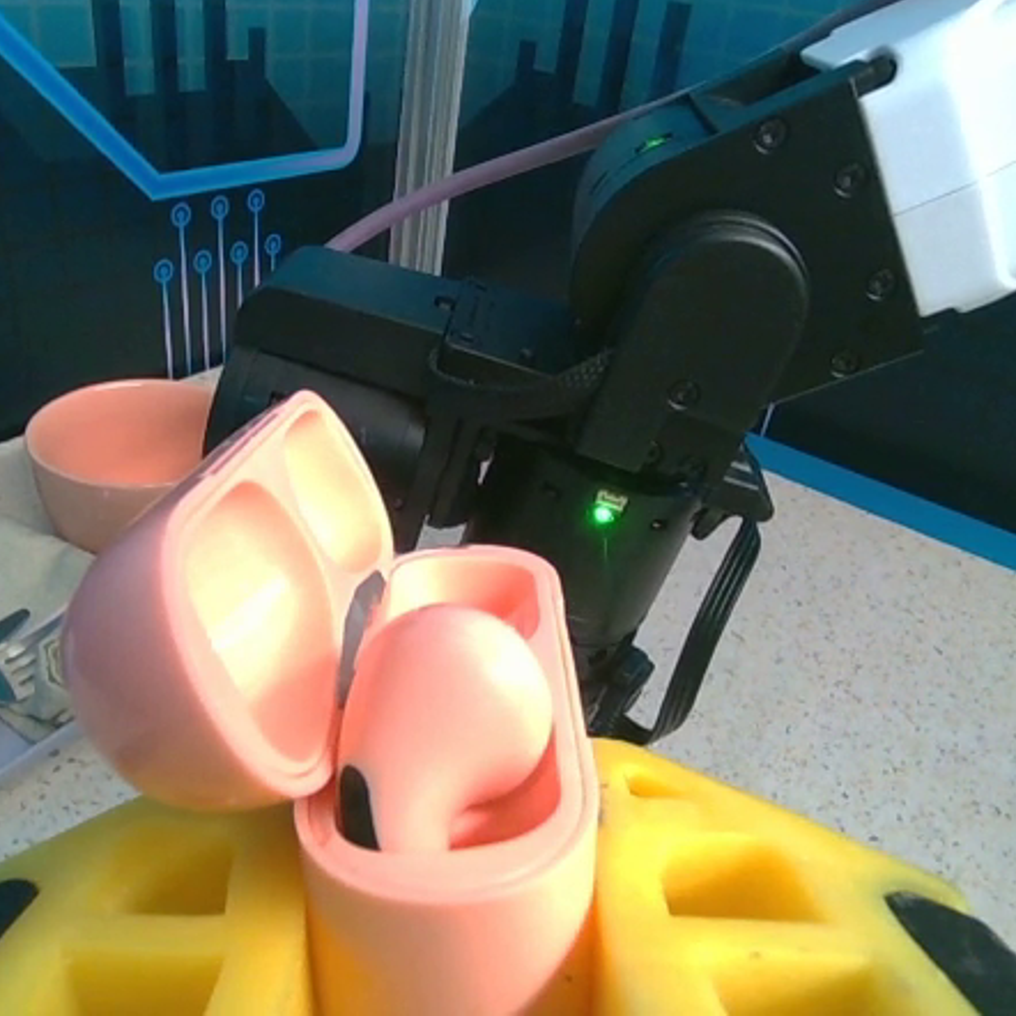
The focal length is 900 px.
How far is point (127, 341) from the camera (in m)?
0.66
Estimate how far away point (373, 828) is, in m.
0.06
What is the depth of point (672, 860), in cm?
6.9
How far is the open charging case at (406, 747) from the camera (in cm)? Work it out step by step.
Real span ≈ 4.3 cm
Opposite edges: (171, 494), (578, 932)
Span in the image = √((578 − 171)² + (932 − 494)²) = 598 px
Depth = focal length × real span / span in the image = 900 × 4.3 / 598 = 6.5 cm
